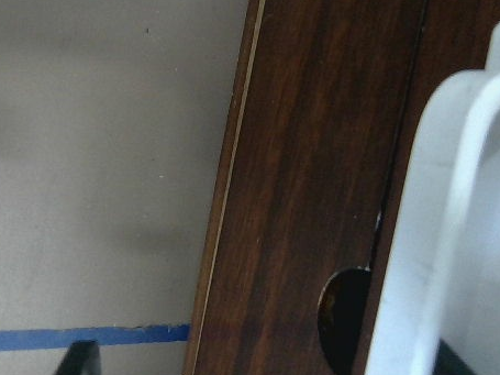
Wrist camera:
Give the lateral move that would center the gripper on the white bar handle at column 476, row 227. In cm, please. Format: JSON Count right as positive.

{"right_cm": 5.4}

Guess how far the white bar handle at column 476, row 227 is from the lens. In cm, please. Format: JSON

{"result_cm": 12.7}

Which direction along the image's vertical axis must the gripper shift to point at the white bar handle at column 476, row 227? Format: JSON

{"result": "up"}

